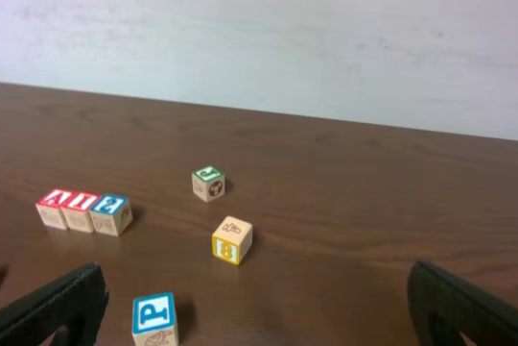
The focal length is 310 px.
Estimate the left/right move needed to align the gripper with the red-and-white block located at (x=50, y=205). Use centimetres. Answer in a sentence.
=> The horizontal offset in the image from the tool tip to the red-and-white block located at (x=50, y=205) is 21.3 centimetres left.
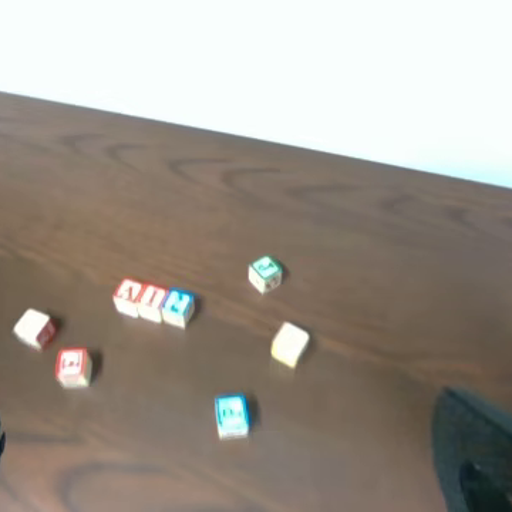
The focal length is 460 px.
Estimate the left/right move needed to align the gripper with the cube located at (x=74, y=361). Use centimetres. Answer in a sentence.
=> The horizontal offset in the image from the tool tip to the cube located at (x=74, y=361) is 14.7 centimetres left.
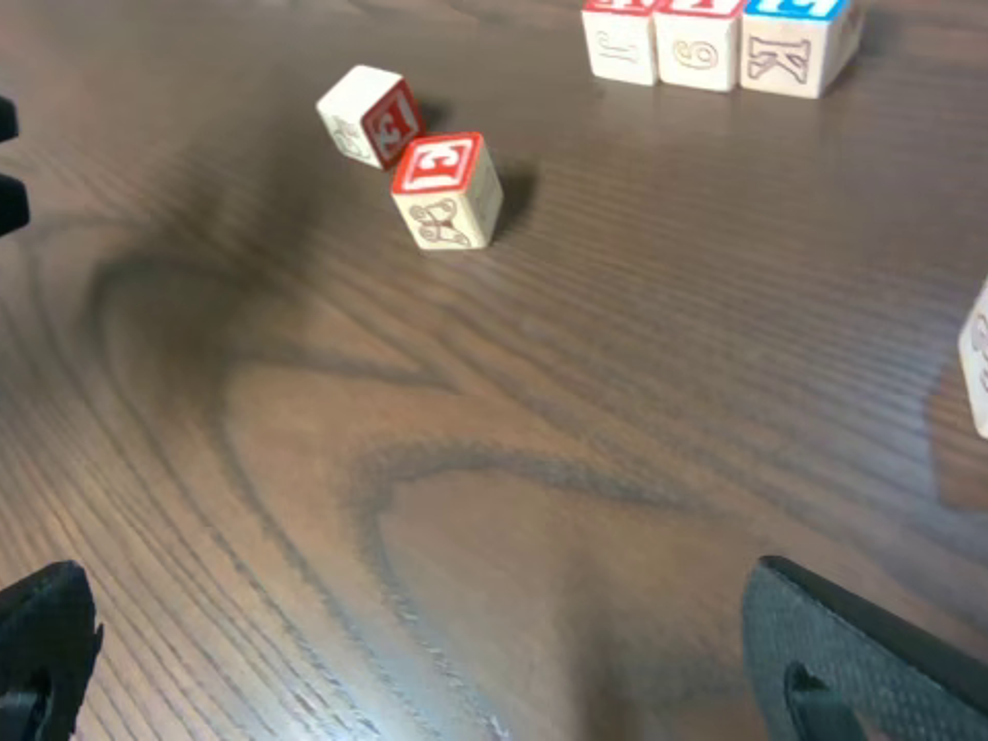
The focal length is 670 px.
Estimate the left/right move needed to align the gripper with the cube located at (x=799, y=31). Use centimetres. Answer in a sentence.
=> The horizontal offset in the image from the tool tip to the cube located at (x=799, y=31) is 12.8 centimetres right.
